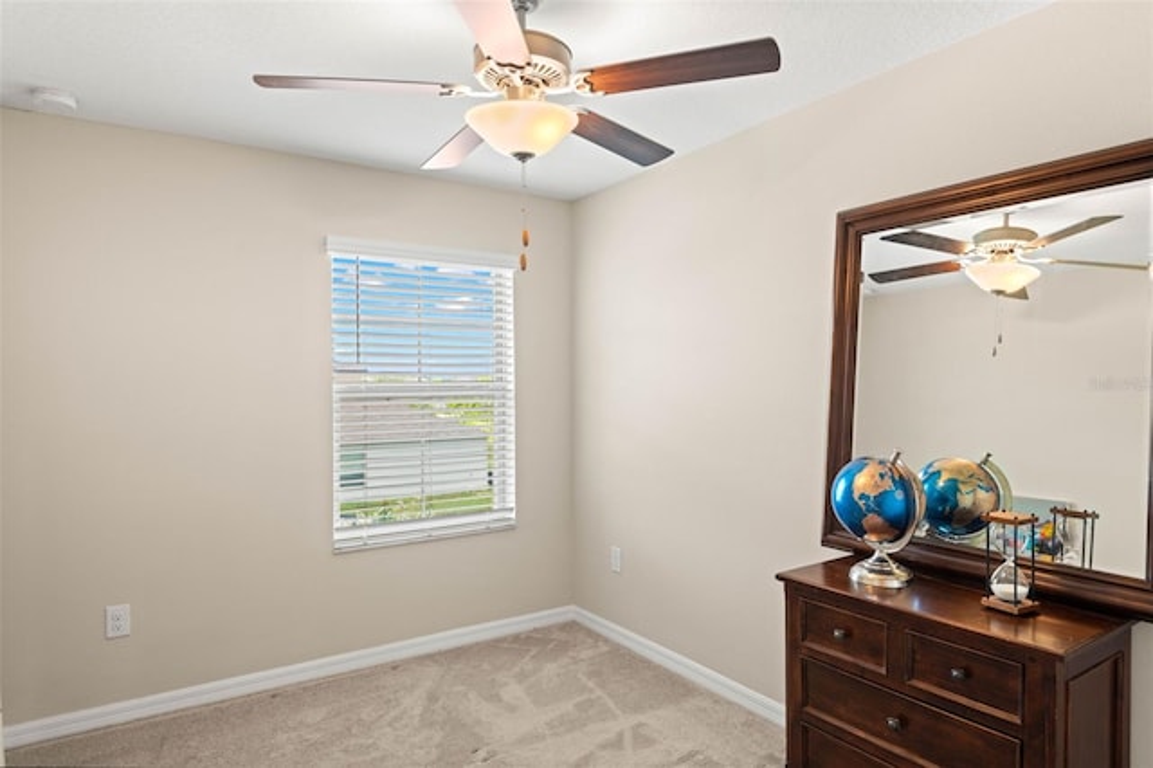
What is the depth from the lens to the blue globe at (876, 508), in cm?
212.7
